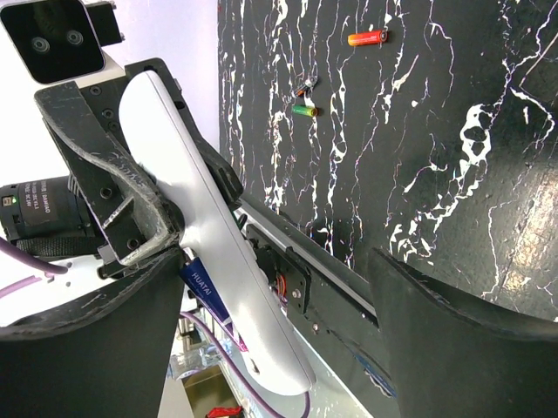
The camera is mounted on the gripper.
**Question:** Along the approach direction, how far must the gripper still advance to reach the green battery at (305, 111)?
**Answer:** The forward offset of the green battery at (305, 111) from the gripper's fingertips along the gripper's axis is 11.2 inches.

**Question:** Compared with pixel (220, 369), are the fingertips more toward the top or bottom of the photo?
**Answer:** The fingertips are closer to the top edge than pixel (220, 369).

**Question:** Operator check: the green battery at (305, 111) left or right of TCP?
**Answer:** Horizontally, the green battery at (305, 111) is offset from the gripper to the right.

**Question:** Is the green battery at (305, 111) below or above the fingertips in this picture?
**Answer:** In the picture, the green battery at (305, 111) is above the fingertips.

